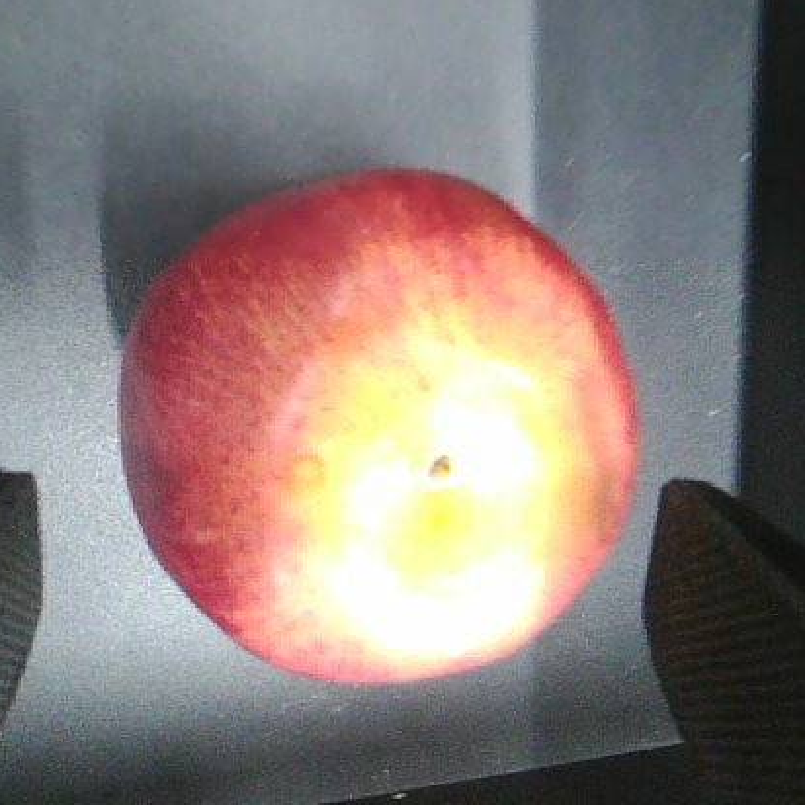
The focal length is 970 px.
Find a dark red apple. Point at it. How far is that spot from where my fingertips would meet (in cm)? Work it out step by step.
Where the fingertips would meet: pixel (357, 548), depth ~ 12.0 cm
Dark red apple: pixel (380, 423), depth ~ 12.7 cm
Ahead = object depth - fingertip depth = 12.7 - 12.0 = 0.7 cm
Right of the fingertips ~ 0.3 cm
Down from the fingertips ~ -1.5 cm
Straight-line distance = sqrt(ahead**2 + right**2 + down**2) = sqrt(0.7**2 + 0.3**2 + (-1.5)**2) = 1.7 cm
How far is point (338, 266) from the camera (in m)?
0.129
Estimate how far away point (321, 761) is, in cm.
21.5
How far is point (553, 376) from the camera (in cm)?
13.3
